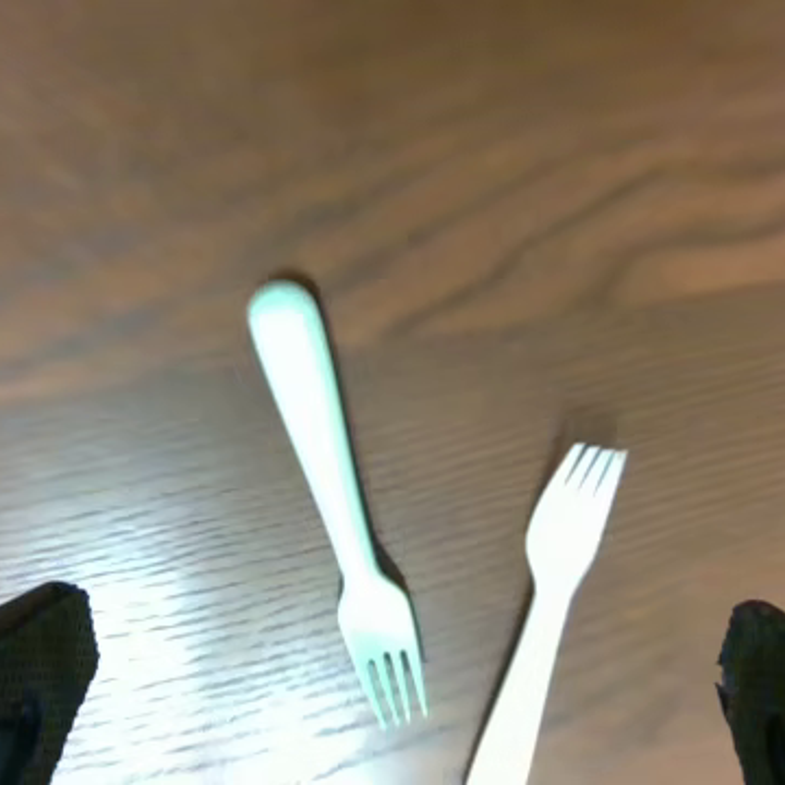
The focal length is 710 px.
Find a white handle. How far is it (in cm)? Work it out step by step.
Position in the image: (284, 312)
Edge pixels: (271, 282), (368, 571)
Apparent size = sqrt((368 - 271)^2 + (571 - 282)^2) = 305 px
True size: about 10.4 cm
Distance from the camera = focal length * true size / apparent size = 710 * 10.4 / 305 = 24.2 cm
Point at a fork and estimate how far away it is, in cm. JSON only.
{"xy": [376, 622], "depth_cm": 25.4}
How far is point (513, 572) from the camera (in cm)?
26.3
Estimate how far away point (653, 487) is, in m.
0.263
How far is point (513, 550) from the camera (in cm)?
26.1
